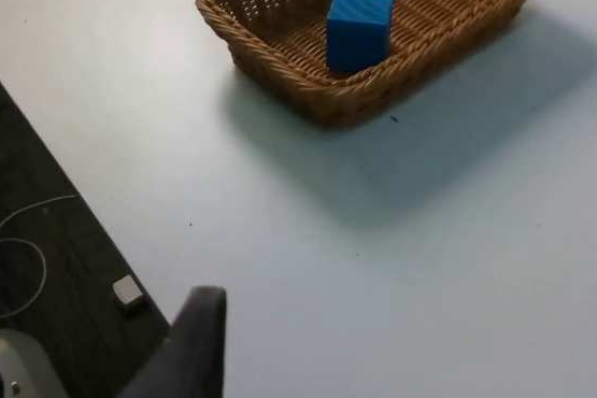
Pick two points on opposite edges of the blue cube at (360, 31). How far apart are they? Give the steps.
Actual size ~ 5.1 cm
Endpoints: (326, 28), (389, 34)
Size in pixels = sqrt((389 - 326)**2 + (34 - 28)**2) = 63 px
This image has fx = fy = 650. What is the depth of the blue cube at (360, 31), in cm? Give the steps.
Distance = focal length * actual size / size in pixels = 650 * 5.1 / 63 = 52.6 cm
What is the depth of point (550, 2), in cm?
64.3
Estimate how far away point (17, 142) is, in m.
1.60
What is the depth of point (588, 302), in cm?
42.3
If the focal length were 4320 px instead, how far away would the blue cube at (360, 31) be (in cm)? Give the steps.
Distance = focal length * actual size / size in pixels = 4320 * 5.1 / 63 = 349.7 cm
